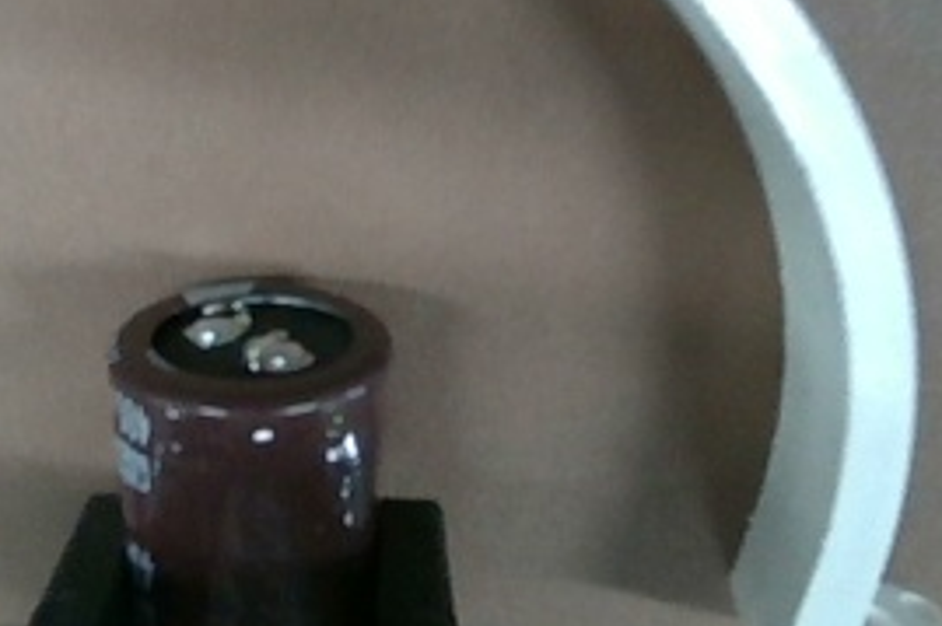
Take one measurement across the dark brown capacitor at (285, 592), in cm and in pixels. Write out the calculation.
Physical span ≈ 2.4 cm
Edges: (141, 592), (372, 592)
Apparent span = 372 − 141 = 231 px
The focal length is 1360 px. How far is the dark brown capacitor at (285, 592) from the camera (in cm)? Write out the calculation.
Depth = focal length × physical span / apparent span = 1360 × 2.4 / 231 = 14.1 cm
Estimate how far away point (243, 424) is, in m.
0.131
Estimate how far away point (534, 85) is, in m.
0.154
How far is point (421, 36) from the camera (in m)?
0.152
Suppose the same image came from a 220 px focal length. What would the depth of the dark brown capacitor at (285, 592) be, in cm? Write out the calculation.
Depth = focal length × physical span / apparent span = 220 × 2.4 / 231 = 2.3 cm
